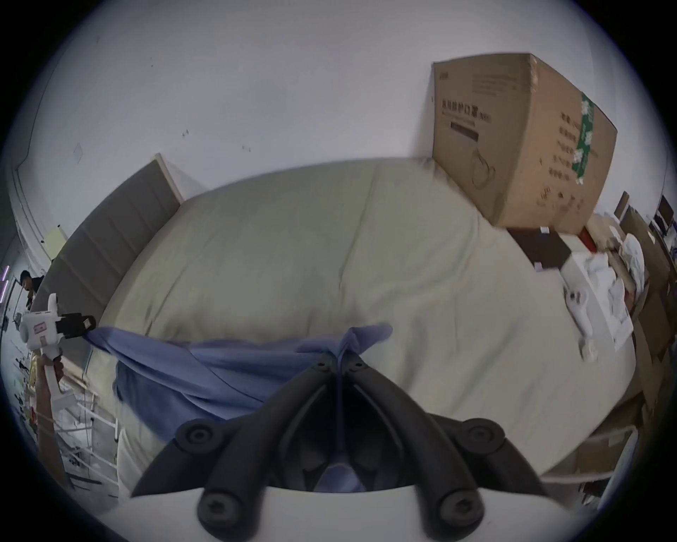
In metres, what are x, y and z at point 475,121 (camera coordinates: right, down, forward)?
(0.428, -0.466, 0.408)

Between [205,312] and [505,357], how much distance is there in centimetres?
60.2

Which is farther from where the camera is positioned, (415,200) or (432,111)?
(432,111)

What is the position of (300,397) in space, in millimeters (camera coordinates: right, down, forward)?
(-14, 47, 64)

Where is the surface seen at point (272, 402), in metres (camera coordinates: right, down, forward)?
(-0.024, 0.047, 0.060)

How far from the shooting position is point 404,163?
0.789m

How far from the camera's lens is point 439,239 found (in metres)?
0.436

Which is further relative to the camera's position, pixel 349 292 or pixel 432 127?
pixel 432 127

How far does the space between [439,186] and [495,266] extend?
0.387m

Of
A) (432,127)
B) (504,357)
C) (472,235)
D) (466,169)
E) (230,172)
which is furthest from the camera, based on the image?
(230,172)

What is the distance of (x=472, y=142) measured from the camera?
465 mm

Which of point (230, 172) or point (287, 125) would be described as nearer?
point (287, 125)

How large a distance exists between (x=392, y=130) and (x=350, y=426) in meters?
1.042

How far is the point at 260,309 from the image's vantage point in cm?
37.2

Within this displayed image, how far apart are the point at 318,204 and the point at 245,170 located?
0.636 meters

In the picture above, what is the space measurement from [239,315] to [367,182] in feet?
1.961

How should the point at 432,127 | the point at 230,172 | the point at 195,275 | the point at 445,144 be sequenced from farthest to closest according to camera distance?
the point at 230,172, the point at 432,127, the point at 445,144, the point at 195,275

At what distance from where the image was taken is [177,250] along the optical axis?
587 millimetres

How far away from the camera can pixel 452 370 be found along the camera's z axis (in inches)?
9.79

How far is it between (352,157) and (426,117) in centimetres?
42.3

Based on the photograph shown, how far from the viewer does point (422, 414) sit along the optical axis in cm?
5.2

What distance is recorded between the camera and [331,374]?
83 mm

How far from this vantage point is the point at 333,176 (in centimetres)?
75.4
